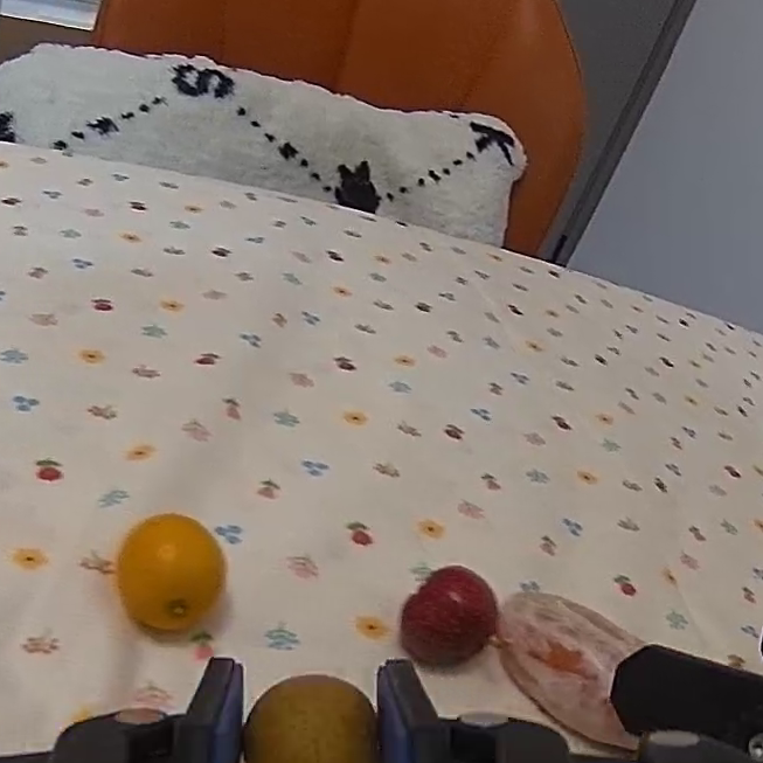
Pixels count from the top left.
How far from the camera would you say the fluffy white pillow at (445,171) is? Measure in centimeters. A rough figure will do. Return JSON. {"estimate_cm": 73}
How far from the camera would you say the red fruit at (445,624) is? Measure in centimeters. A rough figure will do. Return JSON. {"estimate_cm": 20}
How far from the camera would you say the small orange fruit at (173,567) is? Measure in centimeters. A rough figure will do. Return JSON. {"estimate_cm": 18}
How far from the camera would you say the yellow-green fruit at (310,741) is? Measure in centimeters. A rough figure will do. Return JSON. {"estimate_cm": 13}
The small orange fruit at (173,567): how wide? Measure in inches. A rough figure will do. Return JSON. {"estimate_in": 1}
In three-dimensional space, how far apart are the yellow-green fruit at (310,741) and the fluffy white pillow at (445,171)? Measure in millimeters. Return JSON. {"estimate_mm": 687}
